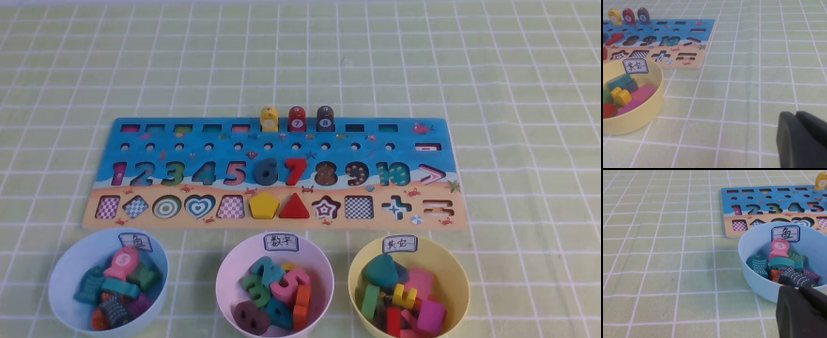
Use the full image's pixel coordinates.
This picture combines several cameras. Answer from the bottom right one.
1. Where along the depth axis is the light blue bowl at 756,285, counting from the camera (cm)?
Approximately 24.0 centimeters.
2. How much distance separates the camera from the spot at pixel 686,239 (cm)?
It's roughly 34.6 centimeters from the lens.
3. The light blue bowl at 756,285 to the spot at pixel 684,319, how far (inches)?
I'd say 3.5 inches.
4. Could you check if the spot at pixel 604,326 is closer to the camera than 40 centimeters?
Yes
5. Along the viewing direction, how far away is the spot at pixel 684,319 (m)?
It's about 0.238 meters away.
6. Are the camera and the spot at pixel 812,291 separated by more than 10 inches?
No
